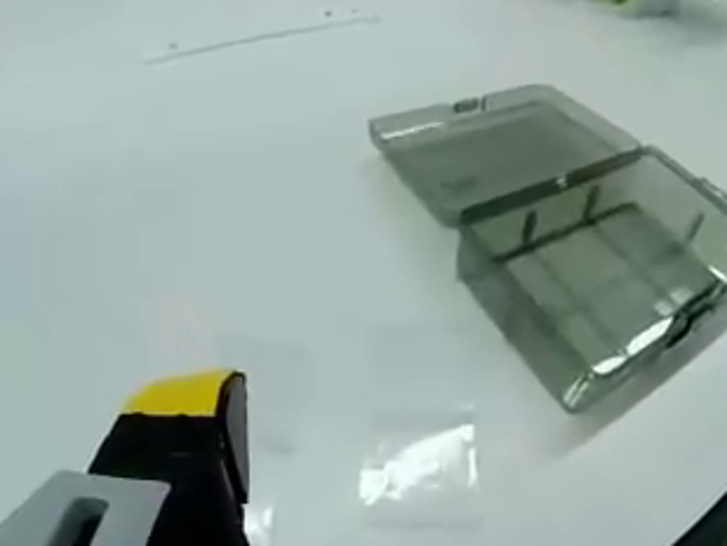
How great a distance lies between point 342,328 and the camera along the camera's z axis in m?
0.266

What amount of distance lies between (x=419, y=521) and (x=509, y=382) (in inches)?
3.33

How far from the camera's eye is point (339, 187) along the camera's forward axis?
1.110 ft

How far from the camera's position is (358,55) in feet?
1.544

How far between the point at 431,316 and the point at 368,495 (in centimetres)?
10.4

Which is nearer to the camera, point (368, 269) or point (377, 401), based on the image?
point (377, 401)

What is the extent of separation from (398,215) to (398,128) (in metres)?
0.065

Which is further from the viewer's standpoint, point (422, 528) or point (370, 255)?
point (370, 255)

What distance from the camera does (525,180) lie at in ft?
0.973

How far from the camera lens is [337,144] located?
37.1 centimetres

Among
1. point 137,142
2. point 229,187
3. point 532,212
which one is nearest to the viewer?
point 532,212

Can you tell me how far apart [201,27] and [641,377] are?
576mm

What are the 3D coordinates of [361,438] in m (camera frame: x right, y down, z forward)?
(-0.004, 0.078, 0.225)

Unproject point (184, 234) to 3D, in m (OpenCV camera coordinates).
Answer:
(-0.118, -0.020, 0.311)

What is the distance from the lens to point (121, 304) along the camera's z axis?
27.5 cm

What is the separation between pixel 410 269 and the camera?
0.289 metres

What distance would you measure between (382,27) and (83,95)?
0.347m

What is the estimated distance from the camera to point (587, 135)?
0.329 meters

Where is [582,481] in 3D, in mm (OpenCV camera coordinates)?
(92, 102, 201)

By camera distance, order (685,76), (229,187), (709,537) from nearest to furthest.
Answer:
(709,537)
(229,187)
(685,76)

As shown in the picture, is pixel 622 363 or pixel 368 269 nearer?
pixel 622 363

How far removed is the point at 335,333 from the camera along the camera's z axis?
264 mm

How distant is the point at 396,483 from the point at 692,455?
14.3 cm
